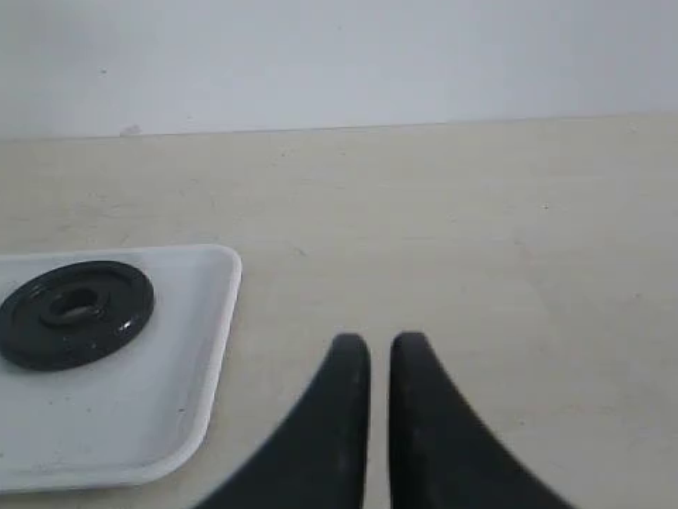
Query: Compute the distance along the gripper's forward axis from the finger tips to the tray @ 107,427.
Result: Approx. 197 mm
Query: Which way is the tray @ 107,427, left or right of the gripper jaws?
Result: Left
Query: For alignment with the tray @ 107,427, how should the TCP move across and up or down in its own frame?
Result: Left: 142 mm / down: 168 mm
